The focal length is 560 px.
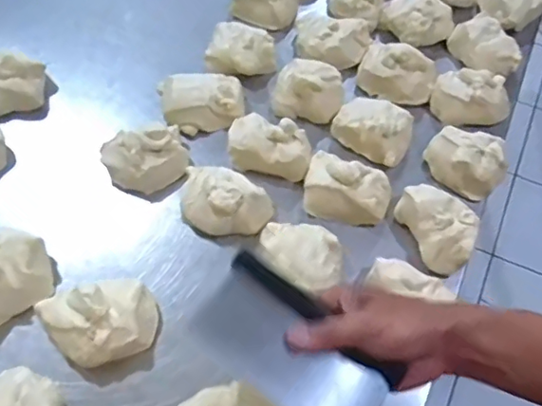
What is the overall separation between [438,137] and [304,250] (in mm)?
245

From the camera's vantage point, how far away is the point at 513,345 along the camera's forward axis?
42.4 centimetres

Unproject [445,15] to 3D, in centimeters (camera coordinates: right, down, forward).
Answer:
(26.2, -28.1, 83.8)

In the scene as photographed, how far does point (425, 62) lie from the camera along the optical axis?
79.4cm

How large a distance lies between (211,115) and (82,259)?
0.25 meters

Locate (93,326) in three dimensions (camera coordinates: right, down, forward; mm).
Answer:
(-188, 131, 595)

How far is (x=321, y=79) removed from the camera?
0.76 metres

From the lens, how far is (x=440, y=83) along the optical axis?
78.4 centimetres

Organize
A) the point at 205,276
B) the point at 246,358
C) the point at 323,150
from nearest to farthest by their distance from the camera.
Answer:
the point at 246,358 < the point at 205,276 < the point at 323,150

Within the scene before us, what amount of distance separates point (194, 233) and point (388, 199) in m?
0.24

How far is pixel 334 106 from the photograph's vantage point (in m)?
0.79

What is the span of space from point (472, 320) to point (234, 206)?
0.32 meters

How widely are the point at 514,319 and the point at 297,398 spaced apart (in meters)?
0.18

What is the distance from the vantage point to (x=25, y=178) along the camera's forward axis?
0.75 metres

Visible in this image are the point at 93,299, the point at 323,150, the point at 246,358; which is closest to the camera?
the point at 246,358

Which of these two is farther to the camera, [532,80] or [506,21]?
[532,80]

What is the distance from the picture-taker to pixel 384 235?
69.3 centimetres

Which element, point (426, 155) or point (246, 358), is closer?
point (246, 358)

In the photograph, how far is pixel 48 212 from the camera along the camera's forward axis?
0.73 metres

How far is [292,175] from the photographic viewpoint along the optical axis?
728 millimetres

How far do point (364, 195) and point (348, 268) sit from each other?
0.298 ft

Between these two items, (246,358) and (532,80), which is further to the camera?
(532,80)

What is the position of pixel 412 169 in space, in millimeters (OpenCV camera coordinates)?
(187, -45, 742)
